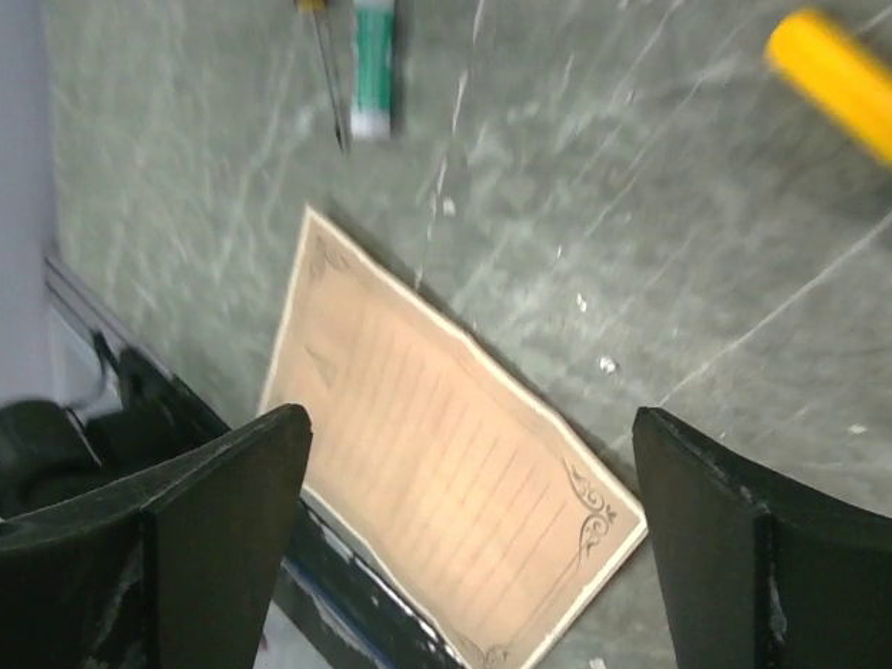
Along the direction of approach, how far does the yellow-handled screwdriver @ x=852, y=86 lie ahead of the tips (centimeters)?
9.4 cm.
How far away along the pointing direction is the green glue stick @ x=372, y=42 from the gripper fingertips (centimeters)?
I'd say 22.2 cm.
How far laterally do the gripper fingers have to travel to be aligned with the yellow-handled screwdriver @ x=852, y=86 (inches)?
4.4 in right or so.
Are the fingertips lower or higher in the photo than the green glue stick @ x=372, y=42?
The fingertips are lower in the photo.
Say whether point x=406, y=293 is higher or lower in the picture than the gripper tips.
Point x=406, y=293 is higher in the picture.
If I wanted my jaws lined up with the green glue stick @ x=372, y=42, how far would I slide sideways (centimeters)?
5.5 cm left.
